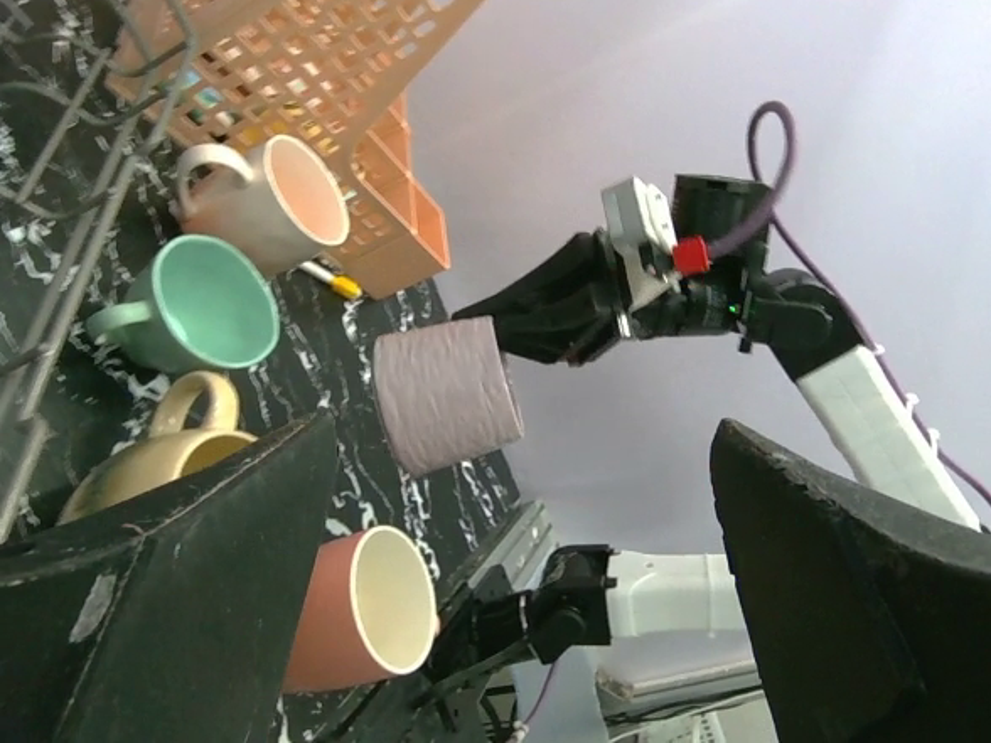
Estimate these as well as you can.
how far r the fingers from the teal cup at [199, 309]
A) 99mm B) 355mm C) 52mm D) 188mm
B
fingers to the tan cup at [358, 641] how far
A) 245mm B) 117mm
A
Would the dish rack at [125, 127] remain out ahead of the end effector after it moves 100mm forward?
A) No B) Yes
B
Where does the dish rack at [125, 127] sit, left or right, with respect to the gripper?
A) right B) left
B
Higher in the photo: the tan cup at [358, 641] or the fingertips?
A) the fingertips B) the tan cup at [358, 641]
A
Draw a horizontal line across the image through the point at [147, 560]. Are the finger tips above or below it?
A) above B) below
A
